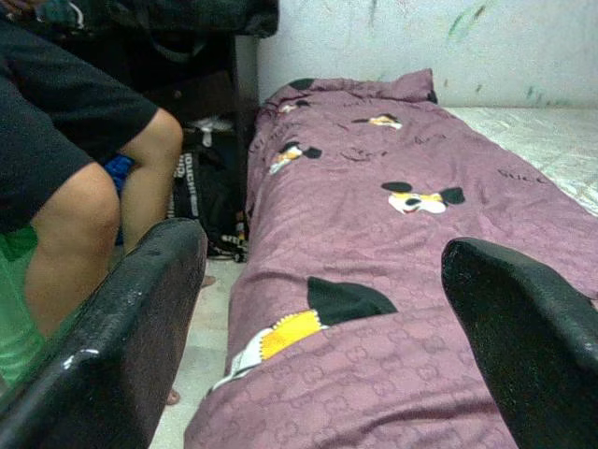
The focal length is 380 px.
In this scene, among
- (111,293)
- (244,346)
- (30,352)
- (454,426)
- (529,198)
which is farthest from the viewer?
(30,352)

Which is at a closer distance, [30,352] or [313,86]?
[30,352]

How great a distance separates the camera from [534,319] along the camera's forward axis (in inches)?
2.56

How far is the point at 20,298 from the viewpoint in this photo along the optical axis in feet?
2.364

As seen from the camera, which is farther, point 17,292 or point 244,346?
point 17,292

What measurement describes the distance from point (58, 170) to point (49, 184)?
23 millimetres

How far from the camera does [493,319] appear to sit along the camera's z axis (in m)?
0.079

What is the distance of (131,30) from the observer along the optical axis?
0.900m

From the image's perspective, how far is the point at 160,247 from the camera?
78mm

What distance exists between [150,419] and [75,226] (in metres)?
0.561

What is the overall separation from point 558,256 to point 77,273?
0.670 meters

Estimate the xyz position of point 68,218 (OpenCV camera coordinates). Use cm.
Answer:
(-33.1, -1.2, 53.9)

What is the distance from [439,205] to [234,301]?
346 millimetres

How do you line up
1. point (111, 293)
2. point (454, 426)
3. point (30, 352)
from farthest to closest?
point (30, 352), point (454, 426), point (111, 293)

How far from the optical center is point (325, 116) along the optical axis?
41.21 inches

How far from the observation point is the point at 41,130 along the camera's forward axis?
545 millimetres

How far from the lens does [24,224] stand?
21.72 inches

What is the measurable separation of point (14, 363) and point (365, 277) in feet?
2.343

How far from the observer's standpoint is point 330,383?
0.869 ft

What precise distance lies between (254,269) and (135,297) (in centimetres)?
42.3

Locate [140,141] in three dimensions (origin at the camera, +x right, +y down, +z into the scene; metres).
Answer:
(-0.344, -0.181, 0.810)

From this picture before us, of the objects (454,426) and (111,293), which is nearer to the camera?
(111,293)

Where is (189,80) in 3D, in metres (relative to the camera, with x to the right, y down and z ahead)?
(-0.294, -0.380, 0.990)
